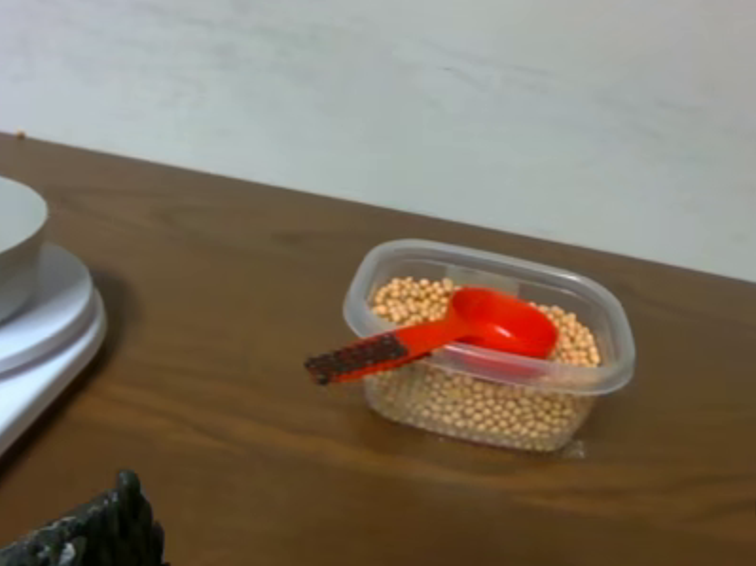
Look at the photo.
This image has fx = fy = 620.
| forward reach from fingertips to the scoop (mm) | 242 |
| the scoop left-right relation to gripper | right |
